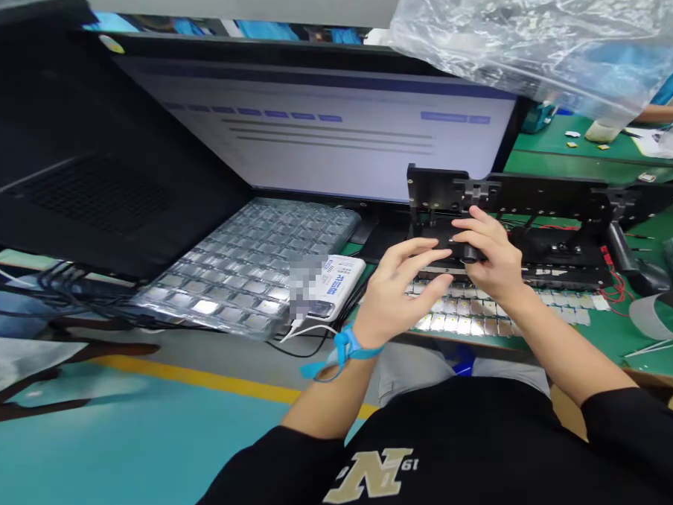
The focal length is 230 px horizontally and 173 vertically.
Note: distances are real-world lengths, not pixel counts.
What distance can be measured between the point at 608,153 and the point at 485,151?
0.648m

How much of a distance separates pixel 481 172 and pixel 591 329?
0.382m

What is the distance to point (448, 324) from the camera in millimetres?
341

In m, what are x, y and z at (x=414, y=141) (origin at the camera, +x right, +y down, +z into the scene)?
(0.094, -0.191, 0.287)

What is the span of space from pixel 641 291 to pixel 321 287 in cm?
56.6

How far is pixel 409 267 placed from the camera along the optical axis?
0.205 meters

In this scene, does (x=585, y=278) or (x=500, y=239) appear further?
(x=585, y=278)

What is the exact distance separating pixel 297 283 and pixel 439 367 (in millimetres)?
424

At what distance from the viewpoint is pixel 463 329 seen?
0.329 meters

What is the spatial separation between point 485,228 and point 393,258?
0.350 ft

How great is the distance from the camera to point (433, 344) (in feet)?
1.949

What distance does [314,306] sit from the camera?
0.417 m

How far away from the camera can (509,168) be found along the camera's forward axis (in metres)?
0.570

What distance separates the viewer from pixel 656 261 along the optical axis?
0.254 metres

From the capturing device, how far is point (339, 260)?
0.451 metres

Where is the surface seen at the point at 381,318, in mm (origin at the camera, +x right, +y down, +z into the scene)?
(41, 83, 224)

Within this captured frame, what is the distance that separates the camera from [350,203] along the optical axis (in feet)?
1.742

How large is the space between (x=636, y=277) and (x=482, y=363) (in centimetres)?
43.0

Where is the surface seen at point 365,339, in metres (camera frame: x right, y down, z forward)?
(0.028, 0.116, 0.241)
